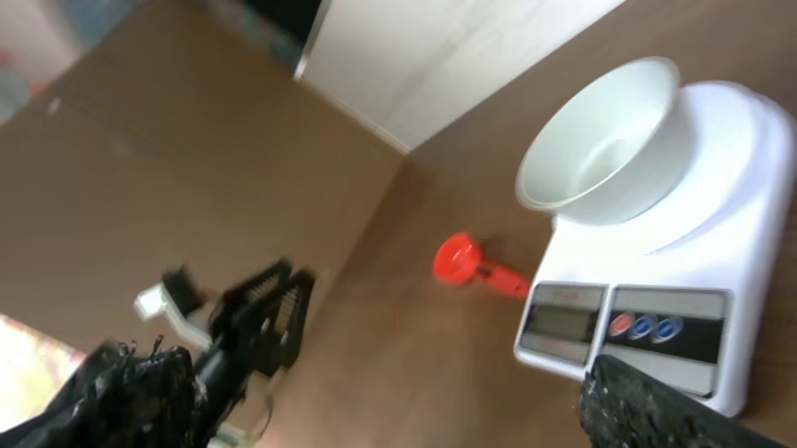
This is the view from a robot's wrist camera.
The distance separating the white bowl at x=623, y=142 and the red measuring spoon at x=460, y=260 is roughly 0.21 metres.
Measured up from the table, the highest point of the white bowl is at 0.09 metres.
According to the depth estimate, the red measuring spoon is 0.47 metres from the camera.
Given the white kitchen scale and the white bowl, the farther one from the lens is the white bowl.
